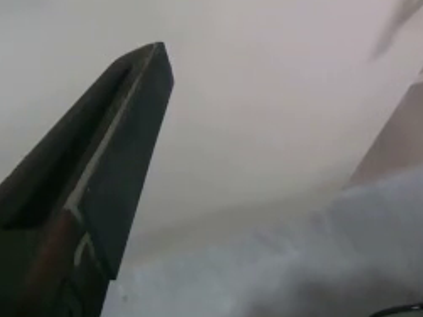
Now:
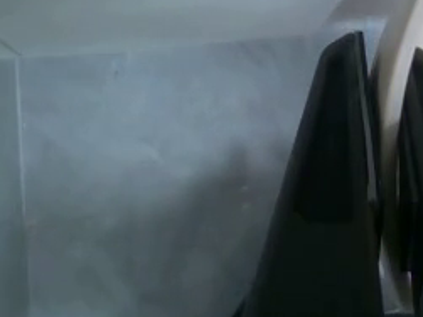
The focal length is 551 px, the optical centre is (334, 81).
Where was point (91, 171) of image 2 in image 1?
out of view
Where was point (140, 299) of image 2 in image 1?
out of view
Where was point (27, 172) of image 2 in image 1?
out of view
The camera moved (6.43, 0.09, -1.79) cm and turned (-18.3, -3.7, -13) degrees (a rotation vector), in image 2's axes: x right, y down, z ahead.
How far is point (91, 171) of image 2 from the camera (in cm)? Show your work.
Match in image 1: out of view, so can't triangulate
Depth by eye ≈ 78.7 cm
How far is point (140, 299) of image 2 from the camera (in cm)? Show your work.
Match in image 1: out of view, so can't triangulate
Depth by eye ≈ 77.8 cm
